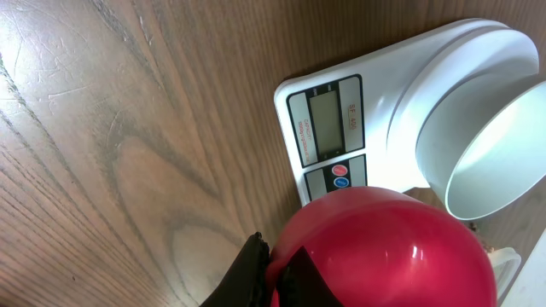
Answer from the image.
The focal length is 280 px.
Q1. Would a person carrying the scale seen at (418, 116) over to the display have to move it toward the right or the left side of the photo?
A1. left

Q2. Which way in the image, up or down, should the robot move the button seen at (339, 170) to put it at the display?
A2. up

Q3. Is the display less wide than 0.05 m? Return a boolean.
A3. True

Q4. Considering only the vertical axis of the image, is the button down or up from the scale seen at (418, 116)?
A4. down

